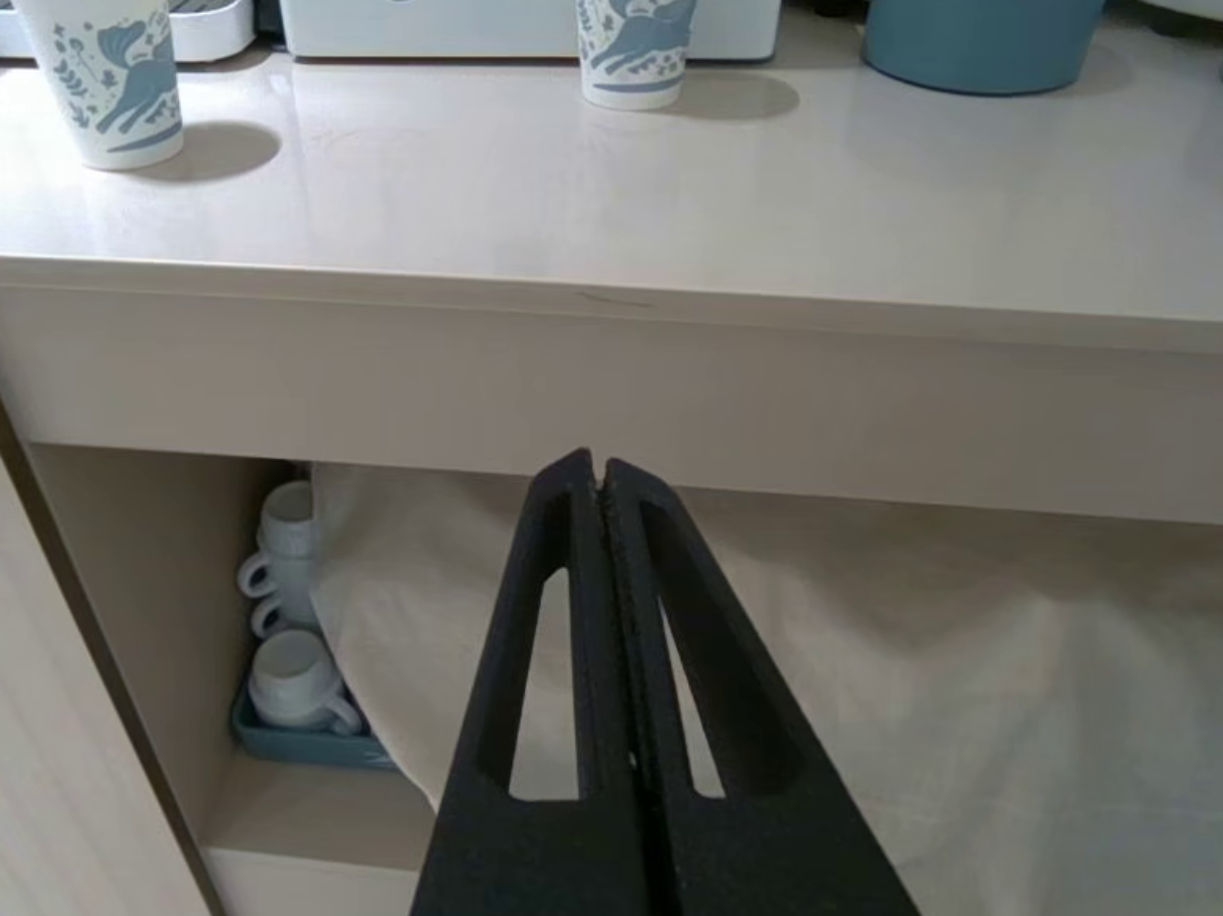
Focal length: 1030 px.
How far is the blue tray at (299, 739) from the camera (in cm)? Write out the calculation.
Physical size ~ 12.4 cm
Endpoints: (231, 715), (379, 769)
Size in pixels = sqrt((379 - 231)**2 + (769 - 715)**2) = 158 px
Distance = focal length * physical size / size in pixels = 1030 * 12.4 / 158 = 80.8 cm
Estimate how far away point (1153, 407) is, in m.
0.406
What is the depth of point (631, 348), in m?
0.417
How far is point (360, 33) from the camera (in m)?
0.580
